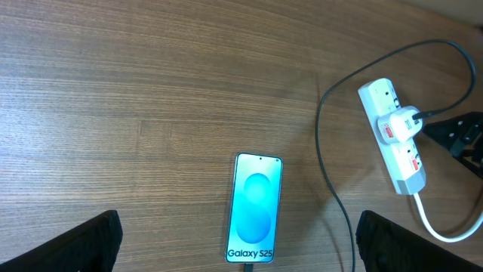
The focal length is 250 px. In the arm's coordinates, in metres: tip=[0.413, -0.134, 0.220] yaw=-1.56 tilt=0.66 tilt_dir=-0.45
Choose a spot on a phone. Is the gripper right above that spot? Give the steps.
Phone: pixel (257, 178)
Spot straight below the gripper: (180, 184)
Error right in the image ≈ 0.104 m
Error up in the image ≈ 0.007 m
Image right, in the arm's axes = (cos(yaw), sin(yaw)) = (cos(-1.56), sin(-1.56)) = (0.011, -1.000)
Image up, in the arm's axes = (-sin(yaw), cos(yaw)) = (1.000, 0.011)
Move = error right × image right + error up × image up = 0.104 × (0.011, -1.000) + 0.007 × (1.000, 0.011) = (0.008, -0.104) m
Goal = tip + move = (0.413, -0.134) + (0.008, -0.104) = (0.421, -0.238) m
Length of the move = √(0.008² + (-0.104)²) = 0.104 m
Lined up (within 0.02 m)? 0.104 ≥ 0.02, so no
